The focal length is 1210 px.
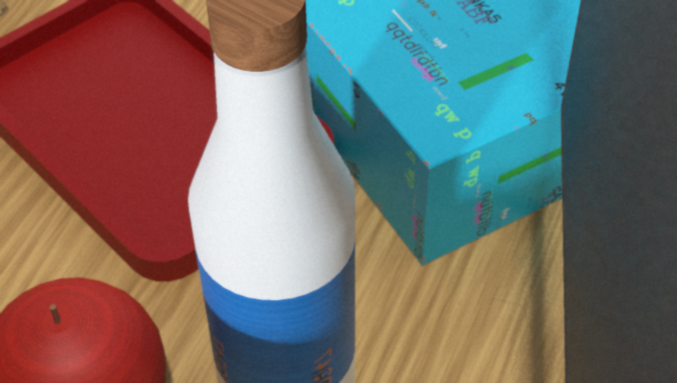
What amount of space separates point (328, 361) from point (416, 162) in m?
0.108

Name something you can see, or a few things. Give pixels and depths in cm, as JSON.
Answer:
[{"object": "bottle", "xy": [272, 208], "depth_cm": 40.5}]

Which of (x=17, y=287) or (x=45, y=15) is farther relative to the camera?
(x=45, y=15)

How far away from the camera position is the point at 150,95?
2.157 ft

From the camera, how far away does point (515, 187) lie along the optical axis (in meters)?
0.579

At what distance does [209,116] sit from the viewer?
64.7cm

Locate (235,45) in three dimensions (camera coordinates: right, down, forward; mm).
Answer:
(-31, -44, 361)

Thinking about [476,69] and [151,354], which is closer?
[151,354]

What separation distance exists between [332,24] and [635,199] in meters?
0.318

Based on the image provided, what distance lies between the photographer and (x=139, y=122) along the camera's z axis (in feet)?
2.114

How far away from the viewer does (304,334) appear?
0.454m

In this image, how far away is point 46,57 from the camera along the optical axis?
0.677 m

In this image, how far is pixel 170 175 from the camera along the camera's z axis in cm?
62.0

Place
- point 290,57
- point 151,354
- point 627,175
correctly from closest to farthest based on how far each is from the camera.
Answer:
point 627,175 → point 290,57 → point 151,354

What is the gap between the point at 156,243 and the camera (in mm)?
592

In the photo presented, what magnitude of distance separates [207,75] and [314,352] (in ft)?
0.804

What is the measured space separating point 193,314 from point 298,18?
9.49 inches

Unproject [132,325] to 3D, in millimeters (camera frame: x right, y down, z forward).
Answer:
(-83, 55, 492)
